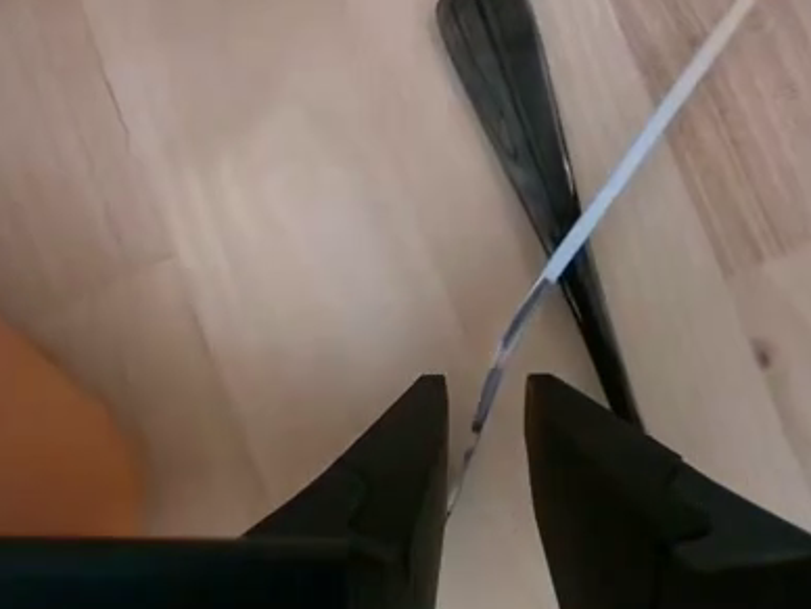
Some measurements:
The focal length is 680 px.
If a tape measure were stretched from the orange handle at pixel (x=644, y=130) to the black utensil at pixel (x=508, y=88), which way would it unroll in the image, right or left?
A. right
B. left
B
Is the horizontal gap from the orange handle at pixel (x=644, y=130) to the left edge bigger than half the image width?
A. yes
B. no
A
